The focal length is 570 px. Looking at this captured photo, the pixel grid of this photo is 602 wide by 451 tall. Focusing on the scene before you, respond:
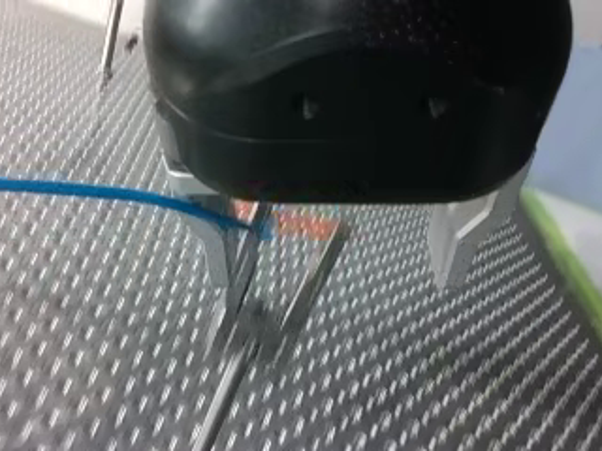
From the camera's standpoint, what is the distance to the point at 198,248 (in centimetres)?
43.5

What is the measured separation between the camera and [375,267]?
1.659 ft

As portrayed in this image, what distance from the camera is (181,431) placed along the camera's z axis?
0.301 meters

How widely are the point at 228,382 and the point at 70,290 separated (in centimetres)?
17.2

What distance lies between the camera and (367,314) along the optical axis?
0.447 metres

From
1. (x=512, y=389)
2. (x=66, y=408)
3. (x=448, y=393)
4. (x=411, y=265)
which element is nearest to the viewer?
(x=66, y=408)

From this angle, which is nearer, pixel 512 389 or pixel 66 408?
pixel 66 408

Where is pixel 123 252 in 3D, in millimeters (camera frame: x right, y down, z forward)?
(-126, 19, 402)

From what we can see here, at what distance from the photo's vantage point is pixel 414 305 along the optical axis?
48.1cm

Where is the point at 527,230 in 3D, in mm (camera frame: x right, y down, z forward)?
(276, 6, 703)

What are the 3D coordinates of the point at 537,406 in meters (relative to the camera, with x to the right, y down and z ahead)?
(0.176, 0.135, 0.426)

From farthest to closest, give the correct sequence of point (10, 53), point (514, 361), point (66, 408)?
point (10, 53) > point (514, 361) > point (66, 408)

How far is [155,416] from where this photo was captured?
0.994ft

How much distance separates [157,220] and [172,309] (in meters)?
0.099

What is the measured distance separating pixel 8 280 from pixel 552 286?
1.666ft

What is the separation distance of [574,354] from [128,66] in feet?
1.857

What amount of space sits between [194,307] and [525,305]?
12.96 inches

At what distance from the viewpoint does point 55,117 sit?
521 millimetres

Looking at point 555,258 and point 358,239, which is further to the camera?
point 555,258

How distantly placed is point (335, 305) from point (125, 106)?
12.48 inches

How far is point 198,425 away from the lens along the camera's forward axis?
0.307m

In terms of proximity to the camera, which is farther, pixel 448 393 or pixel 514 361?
pixel 514 361

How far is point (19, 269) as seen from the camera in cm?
35.3
